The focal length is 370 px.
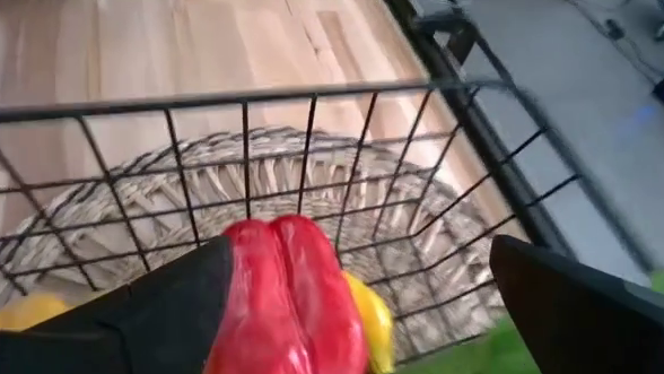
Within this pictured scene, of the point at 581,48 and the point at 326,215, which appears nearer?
the point at 326,215

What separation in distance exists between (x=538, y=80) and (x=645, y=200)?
74.1cm

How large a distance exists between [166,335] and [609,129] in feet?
7.365

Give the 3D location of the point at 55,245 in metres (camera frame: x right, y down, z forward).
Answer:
(-0.166, 0.035, 0.220)

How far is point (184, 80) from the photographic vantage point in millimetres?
312

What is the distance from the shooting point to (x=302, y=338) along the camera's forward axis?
0.139 m

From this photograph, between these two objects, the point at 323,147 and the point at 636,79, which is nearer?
the point at 323,147

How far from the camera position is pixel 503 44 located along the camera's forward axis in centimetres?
197.6

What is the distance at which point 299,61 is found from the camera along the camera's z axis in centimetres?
35.4

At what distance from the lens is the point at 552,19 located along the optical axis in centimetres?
225.4

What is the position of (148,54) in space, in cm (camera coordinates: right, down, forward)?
(-16.0, -11.5, 31.8)

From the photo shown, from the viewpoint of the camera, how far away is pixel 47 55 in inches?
11.62

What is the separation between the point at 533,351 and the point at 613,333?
0.087ft

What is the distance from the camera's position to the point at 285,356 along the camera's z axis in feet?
0.436

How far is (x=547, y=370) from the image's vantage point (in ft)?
0.276

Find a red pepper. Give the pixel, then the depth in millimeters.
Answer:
(287, 306), 143 millimeters

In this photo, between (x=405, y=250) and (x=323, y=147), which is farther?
(x=323, y=147)

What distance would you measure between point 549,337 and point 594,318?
1.5 centimetres
